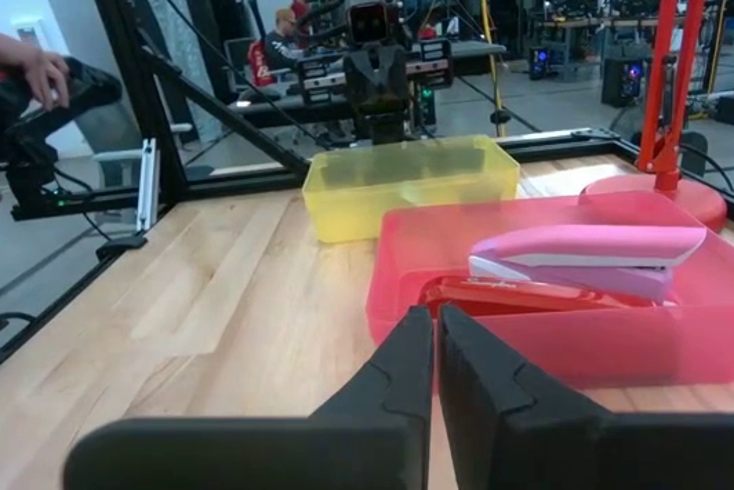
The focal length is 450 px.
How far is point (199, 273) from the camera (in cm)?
50.2
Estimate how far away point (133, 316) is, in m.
0.44
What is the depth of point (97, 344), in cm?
40.0
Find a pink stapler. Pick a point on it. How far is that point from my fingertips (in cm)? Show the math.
Where the fingertips would meet: pixel (436, 322), depth ≈ 10.9 cm
Pink stapler: pixel (618, 258), depth ≈ 32.0 cm
Forward = object depth - fingertip depth = 32.0 - 10.9 = 21.1 cm
Right of the fingertips ≈ 15.2 cm
Down from the fingertips ≈ -1.0 cm
Straight-line distance = √(forward² + right² + down²) = √(21.1² + 15.2² + (-1.0)²) = 26.0 cm
